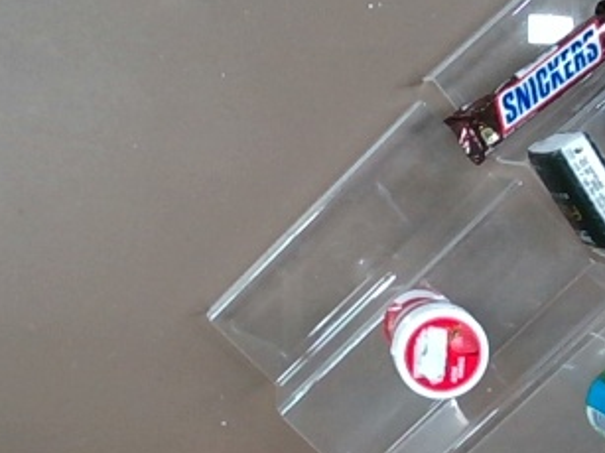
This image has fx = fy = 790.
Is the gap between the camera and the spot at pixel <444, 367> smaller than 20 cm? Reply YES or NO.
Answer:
NO
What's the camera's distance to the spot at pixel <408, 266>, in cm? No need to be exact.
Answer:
approximately 60 cm
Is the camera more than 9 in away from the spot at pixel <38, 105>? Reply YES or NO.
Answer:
YES
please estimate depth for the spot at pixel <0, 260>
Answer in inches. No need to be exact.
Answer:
approximately 24 in
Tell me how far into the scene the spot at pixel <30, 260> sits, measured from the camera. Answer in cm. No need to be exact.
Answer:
approximately 61 cm
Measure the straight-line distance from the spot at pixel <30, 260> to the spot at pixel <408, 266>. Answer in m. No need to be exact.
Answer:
approximately 0.29 m
